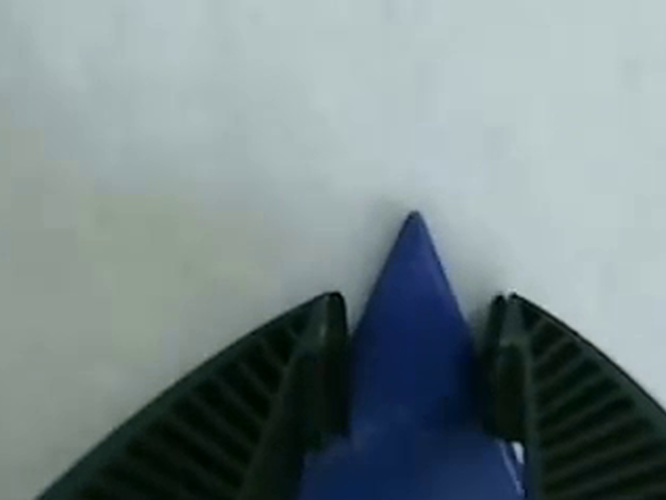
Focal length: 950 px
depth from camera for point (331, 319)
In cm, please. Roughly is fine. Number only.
13
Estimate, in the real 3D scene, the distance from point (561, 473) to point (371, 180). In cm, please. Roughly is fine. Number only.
5
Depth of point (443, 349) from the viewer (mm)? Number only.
141
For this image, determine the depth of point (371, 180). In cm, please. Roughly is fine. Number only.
14
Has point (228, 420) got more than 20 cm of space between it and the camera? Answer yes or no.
No
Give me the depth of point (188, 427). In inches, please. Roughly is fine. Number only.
4
